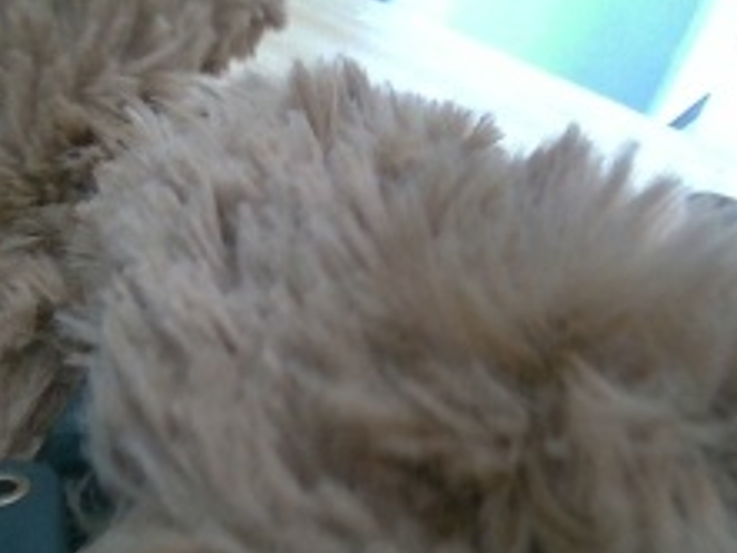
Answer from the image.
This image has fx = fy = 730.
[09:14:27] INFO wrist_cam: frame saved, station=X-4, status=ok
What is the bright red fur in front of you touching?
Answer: The fur isn't red; it's brownish.
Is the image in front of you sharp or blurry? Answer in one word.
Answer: Blurry
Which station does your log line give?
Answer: X-4
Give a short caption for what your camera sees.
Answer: Close-up of shaggy, fluffy fur
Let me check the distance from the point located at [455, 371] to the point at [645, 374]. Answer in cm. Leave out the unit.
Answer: 1.8
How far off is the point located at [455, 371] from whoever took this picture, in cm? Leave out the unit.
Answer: 7.4
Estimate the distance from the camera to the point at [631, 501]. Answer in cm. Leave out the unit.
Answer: 6.8
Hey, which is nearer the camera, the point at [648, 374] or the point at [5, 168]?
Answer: point at [648, 374]
